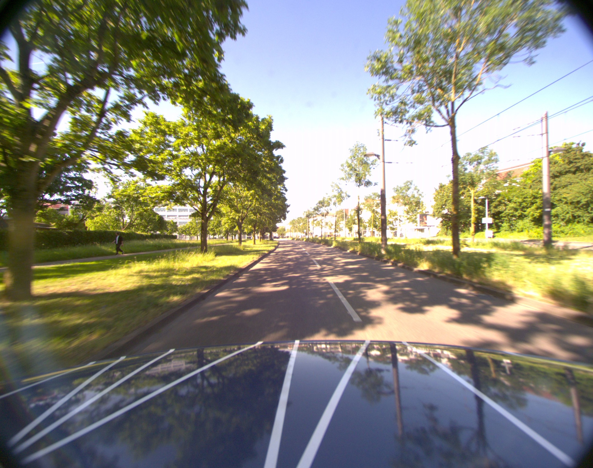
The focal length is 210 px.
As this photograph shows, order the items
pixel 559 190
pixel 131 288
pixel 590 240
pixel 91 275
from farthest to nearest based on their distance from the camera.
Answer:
pixel 559 190 → pixel 590 240 → pixel 91 275 → pixel 131 288

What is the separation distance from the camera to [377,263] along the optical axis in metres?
11.0

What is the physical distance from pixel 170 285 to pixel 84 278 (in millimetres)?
4107

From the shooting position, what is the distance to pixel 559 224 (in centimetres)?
2451

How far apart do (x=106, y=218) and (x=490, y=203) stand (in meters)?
60.9

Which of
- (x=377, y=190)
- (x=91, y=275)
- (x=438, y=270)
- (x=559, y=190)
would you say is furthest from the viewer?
(x=377, y=190)

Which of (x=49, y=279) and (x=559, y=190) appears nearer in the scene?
(x=49, y=279)

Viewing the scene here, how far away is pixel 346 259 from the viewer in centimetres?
1280

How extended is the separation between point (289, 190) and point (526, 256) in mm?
27780

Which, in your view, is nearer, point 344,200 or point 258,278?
point 258,278

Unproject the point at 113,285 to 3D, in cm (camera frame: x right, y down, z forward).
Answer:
(-592, 157, 669)

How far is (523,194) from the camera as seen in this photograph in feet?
88.8

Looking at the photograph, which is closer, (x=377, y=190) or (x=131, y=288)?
(x=131, y=288)

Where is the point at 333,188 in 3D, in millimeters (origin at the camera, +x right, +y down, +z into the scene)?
(4592, -6075, 26565)

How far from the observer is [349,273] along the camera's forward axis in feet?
27.8

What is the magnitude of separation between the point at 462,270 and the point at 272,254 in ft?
44.7

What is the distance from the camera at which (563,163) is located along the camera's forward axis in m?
27.1

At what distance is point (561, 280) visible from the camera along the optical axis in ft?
15.4

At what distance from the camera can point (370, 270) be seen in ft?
29.4

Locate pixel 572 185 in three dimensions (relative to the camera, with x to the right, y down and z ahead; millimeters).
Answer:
(32544, -6041, 24628)

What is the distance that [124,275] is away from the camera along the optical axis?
8.05 metres

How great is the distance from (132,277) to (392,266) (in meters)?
10.6

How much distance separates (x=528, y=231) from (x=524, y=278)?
32.5 meters
